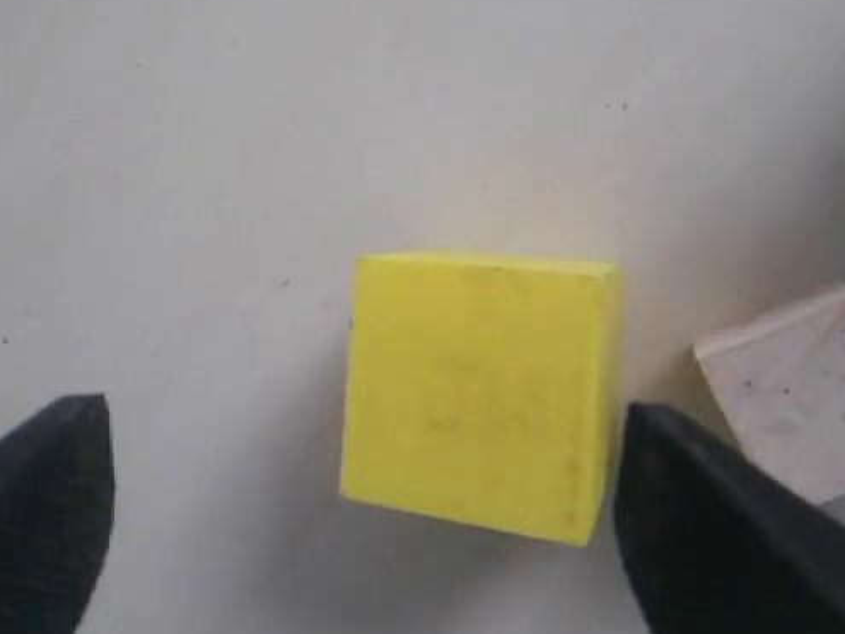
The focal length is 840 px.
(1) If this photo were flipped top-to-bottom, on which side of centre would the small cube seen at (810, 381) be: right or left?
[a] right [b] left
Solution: a
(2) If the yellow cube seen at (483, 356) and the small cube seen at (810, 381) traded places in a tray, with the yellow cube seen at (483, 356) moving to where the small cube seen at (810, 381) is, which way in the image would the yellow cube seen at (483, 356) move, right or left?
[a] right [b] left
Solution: a
